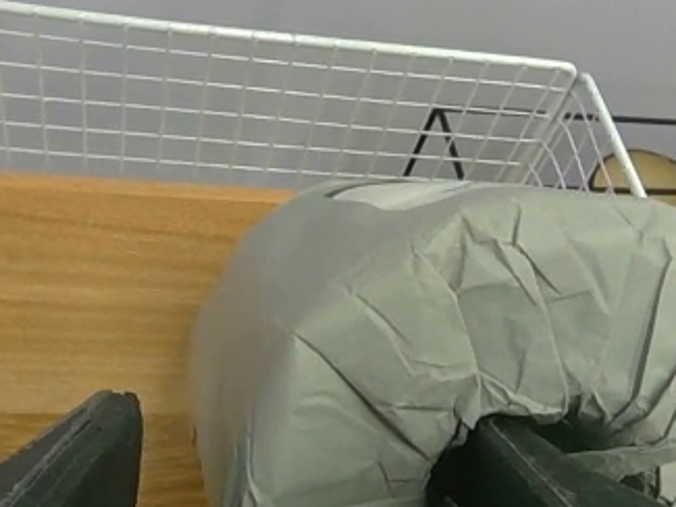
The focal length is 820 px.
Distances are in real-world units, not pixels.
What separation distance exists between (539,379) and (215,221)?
190mm

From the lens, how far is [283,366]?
0.118 m

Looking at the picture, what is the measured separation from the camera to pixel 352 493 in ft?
0.385

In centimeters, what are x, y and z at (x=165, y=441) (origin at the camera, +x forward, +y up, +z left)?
(23.6, -5.6, 5.1)

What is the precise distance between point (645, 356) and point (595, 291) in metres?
0.012

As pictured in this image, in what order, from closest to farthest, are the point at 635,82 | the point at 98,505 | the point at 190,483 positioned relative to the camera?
the point at 98,505
the point at 190,483
the point at 635,82

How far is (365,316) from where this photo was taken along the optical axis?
0.119 meters

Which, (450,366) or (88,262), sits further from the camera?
(88,262)

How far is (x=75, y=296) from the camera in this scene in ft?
0.852

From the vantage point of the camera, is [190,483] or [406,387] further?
[190,483]

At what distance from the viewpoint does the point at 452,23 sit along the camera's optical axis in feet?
2.248

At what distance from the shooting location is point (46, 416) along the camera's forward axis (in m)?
0.231

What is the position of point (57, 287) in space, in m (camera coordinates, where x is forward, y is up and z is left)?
(0.260, -0.011, 0.090)

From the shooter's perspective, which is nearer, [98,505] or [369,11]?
[98,505]

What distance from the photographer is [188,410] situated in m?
0.244

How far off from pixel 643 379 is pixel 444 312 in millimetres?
33

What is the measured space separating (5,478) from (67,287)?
17.1cm

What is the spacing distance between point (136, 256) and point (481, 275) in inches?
6.98

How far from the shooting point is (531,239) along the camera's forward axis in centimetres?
12.6

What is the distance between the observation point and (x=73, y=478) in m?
0.103

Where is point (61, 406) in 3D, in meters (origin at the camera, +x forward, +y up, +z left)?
(0.235, -0.045, 0.081)

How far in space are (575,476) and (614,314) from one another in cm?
3.5

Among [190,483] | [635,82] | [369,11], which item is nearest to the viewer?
[190,483]
